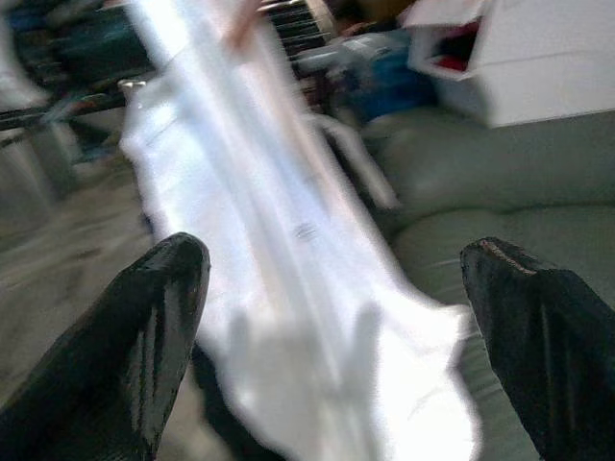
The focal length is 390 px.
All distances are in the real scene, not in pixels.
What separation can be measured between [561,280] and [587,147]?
91.4 centimetres

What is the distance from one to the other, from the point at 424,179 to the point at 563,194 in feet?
0.973

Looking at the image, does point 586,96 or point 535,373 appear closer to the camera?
point 535,373

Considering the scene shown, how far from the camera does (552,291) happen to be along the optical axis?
0.070m

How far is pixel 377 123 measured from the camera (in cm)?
101.8

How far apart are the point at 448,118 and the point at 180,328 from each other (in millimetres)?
930

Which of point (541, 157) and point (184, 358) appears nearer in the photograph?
point (184, 358)

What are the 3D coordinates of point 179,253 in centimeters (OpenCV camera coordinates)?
(-3.0, 0.6, 8.9)

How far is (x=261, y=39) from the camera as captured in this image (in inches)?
7.10

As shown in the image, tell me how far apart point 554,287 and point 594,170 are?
0.917m

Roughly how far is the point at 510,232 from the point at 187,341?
0.816 meters

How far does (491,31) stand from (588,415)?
84.7 centimetres

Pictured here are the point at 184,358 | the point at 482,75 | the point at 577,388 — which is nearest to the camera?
the point at 577,388

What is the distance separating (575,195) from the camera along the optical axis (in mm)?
812

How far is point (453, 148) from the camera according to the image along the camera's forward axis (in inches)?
32.29

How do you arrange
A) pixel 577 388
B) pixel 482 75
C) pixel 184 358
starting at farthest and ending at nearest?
pixel 482 75 > pixel 184 358 > pixel 577 388

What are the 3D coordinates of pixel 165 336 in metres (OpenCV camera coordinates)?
(-0.028, 0.022, 0.075)

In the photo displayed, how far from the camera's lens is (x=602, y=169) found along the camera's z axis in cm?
79.7

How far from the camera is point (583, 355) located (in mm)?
62

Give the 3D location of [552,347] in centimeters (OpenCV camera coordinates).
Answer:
(4.3, 2.2, 6.9)

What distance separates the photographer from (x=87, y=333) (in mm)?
62

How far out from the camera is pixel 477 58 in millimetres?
763

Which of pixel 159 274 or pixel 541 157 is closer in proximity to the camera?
pixel 159 274
